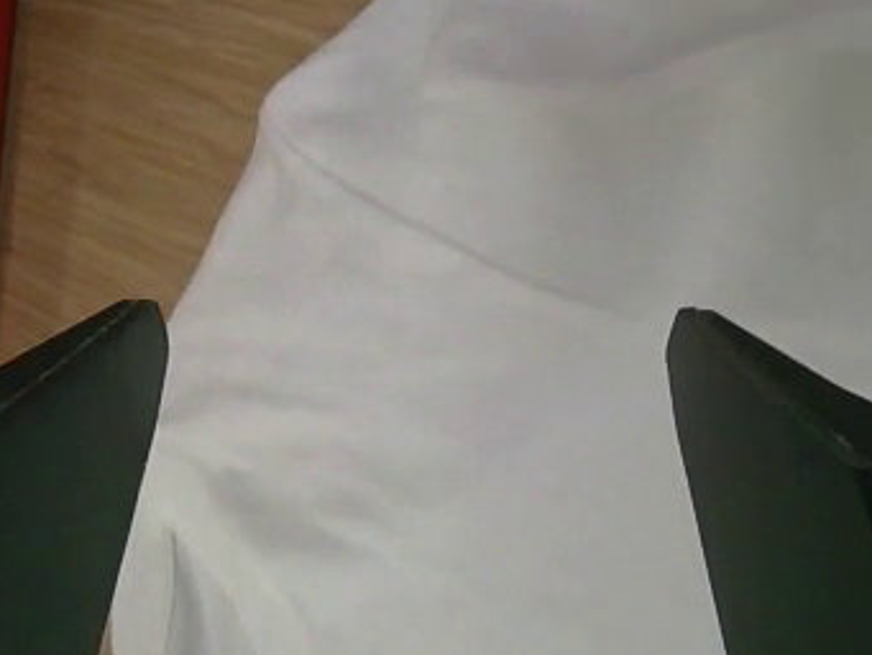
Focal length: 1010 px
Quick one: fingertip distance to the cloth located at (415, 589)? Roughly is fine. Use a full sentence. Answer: Measured at the fingertips, my distance to the cloth located at (415, 589) is 17 cm.
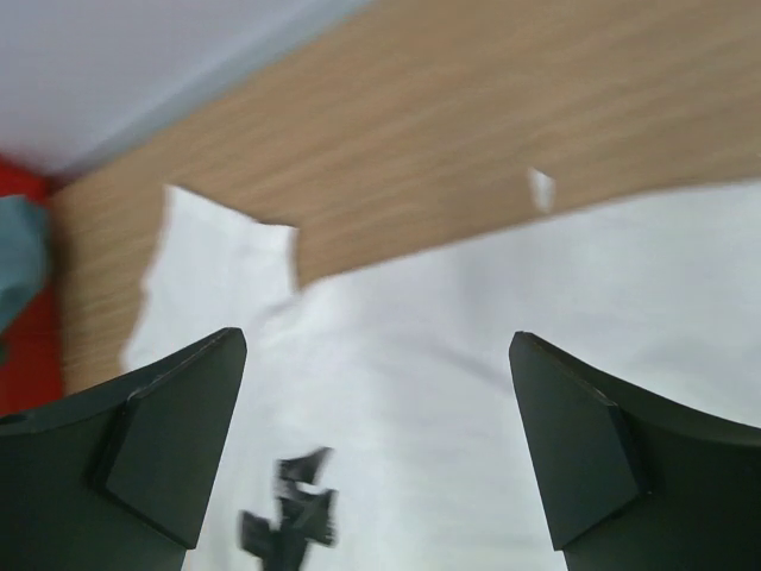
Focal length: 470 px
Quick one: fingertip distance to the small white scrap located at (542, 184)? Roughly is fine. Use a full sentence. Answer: Measured at the fingertips, my distance to the small white scrap located at (542, 184) is 22 cm.
